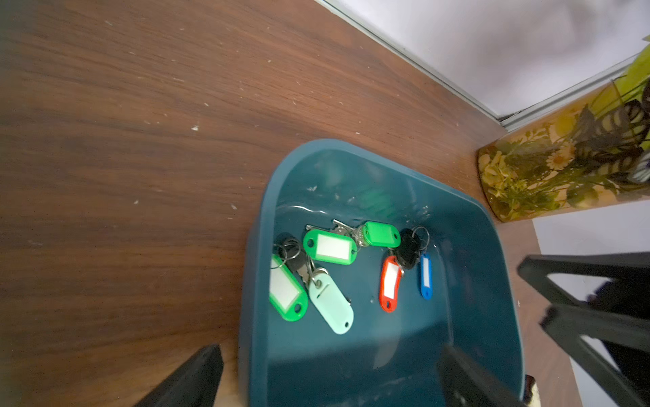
Query: In centimeters, how far is the green-tagged key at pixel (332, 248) from the fingertips along x, y and z, given camera axes x right, y down, z forward? Positive values mean it lies in that axis's positive direction from the fingertips.
Result: (0.6, -2.9, 8.7)
